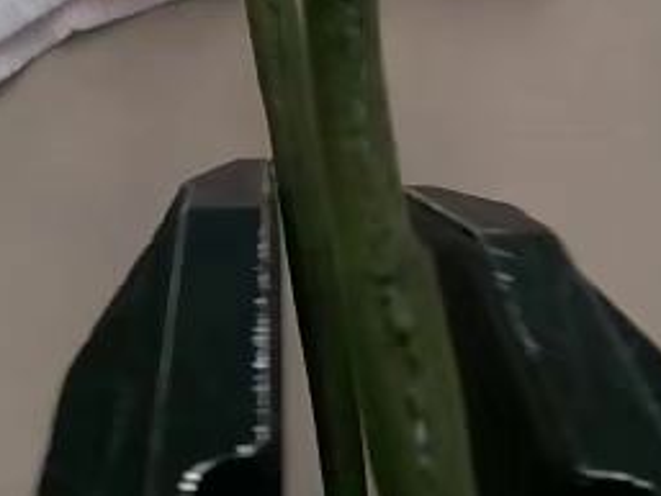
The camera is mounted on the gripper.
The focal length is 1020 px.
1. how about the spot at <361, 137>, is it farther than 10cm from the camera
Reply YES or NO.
NO
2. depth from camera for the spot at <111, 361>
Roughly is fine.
6cm.
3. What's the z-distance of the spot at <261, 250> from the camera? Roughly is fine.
Looks like 7cm.
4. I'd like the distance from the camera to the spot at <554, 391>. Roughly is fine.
About 7cm from the camera.
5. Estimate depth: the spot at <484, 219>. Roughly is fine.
Looks like 8cm.
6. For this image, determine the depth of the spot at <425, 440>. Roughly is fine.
Its depth is about 7cm.
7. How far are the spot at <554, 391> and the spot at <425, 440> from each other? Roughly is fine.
Looks like 1cm.
